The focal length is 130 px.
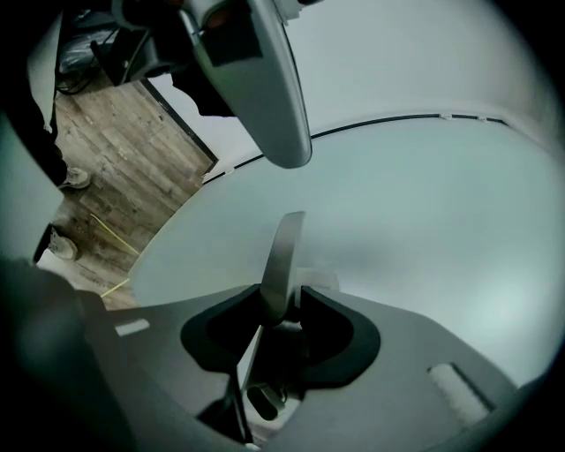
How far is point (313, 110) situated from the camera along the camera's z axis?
1.858 feet

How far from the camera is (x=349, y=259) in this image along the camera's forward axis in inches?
9.75

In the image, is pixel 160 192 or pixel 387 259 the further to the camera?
pixel 160 192

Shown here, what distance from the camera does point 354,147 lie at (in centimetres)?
42.6

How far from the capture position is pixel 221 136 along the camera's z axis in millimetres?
801

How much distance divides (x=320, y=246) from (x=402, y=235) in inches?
6.91

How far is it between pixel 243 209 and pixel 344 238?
1.264ft

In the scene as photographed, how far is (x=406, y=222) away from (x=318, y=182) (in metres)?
0.271

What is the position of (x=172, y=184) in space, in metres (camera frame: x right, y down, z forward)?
(-0.803, -0.284, 0.786)

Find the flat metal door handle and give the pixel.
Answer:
(285,248)

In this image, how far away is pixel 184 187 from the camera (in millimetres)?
868

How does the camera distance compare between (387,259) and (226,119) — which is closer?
(387,259)

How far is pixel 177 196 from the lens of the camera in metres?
0.834

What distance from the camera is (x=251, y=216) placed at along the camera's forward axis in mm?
465

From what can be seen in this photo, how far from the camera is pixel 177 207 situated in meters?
0.843

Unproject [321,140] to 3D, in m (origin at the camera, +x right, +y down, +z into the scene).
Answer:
(0.181, -0.390, 0.553)

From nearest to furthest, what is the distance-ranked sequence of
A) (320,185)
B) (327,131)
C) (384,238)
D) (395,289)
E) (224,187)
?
(395,289)
(384,238)
(320,185)
(327,131)
(224,187)

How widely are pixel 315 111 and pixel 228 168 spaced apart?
639 millimetres
